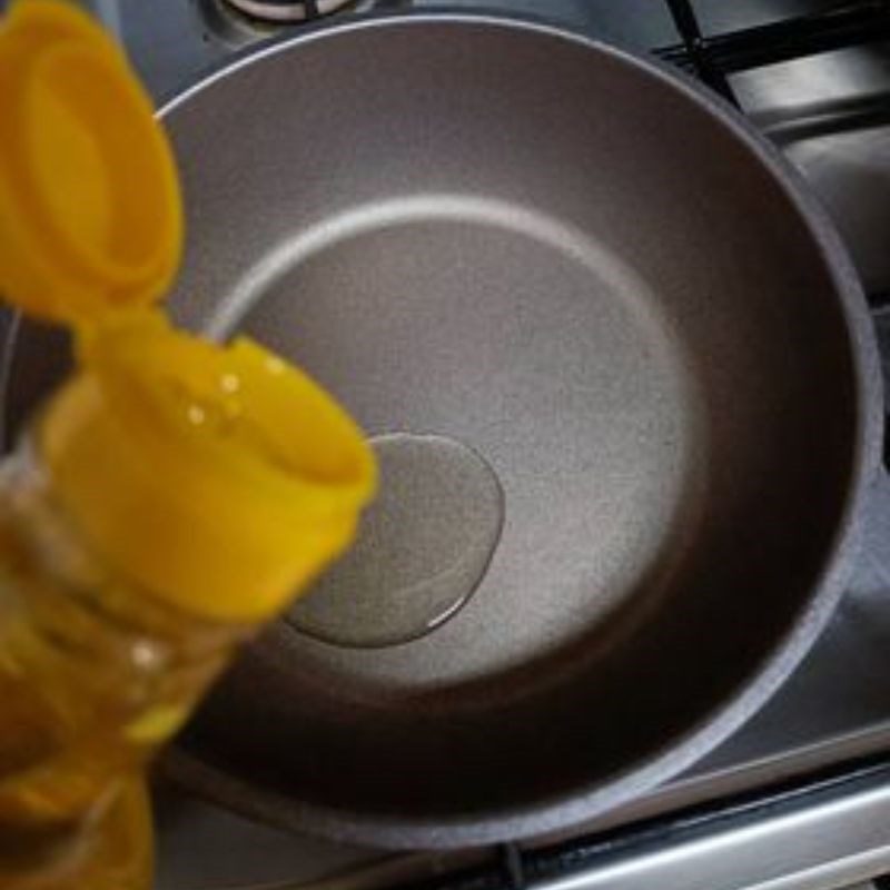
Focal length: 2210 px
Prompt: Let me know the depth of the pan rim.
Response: around 724 mm

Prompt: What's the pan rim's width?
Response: around 266 mm

